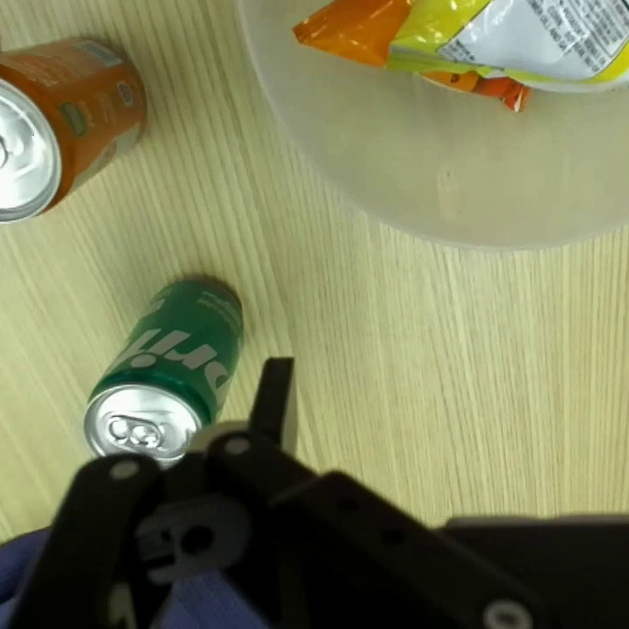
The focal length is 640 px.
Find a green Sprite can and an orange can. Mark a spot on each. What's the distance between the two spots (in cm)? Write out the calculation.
Green Sprite can: at (157, 396), depth ≈ 27.1 cm
Orange can: at (25, 116), depth ≈ 22.0 cm
Offset across the image ≈ 10.7 cm
Depth offset = 27.1 - 22.0 = 5.1 cm
Straight-line distance = √(offset across the image² + depth offset²) = √(10.7² + 5.1²) = 11.9 cm
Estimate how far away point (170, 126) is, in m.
0.316
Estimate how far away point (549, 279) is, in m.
0.349
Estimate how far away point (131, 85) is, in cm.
29.1
